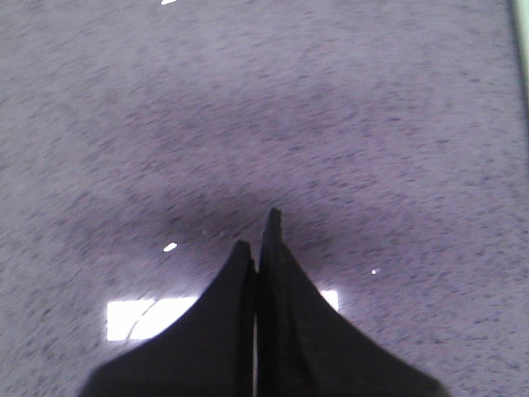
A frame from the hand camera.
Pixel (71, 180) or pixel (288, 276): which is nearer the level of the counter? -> Of pixel (71, 180) and pixel (288, 276), pixel (71, 180) is lower.
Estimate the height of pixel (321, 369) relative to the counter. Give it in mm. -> Pixel (321, 369) is 186 mm above the counter.
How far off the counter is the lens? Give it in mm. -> The lens's height over the counter is 250 mm.
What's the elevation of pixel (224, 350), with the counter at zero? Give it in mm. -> Pixel (224, 350) is 182 mm above the counter.
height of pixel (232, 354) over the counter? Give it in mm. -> Relative to the counter, the height of pixel (232, 354) is 183 mm.
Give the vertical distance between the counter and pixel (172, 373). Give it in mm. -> Measured up from the counter, pixel (172, 373) is at 190 mm.
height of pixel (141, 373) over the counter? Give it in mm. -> Measured up from the counter, pixel (141, 373) is at 190 mm.
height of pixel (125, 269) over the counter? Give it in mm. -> Relative to the counter, the height of pixel (125, 269) is 0 mm.
